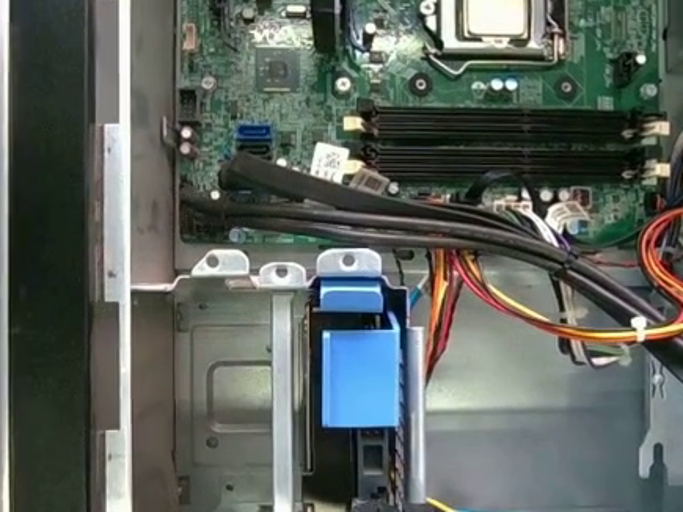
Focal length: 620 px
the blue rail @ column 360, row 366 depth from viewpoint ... 16.6 centimeters
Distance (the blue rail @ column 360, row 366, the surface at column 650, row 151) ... 21.3 centimeters
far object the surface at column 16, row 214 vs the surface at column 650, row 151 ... the surface at column 650, row 151
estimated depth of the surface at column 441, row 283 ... 25.2 centimeters
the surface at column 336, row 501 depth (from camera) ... 16.9 centimeters
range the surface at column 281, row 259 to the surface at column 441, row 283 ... 9.3 centimeters
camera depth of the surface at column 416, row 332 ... 17.8 centimeters
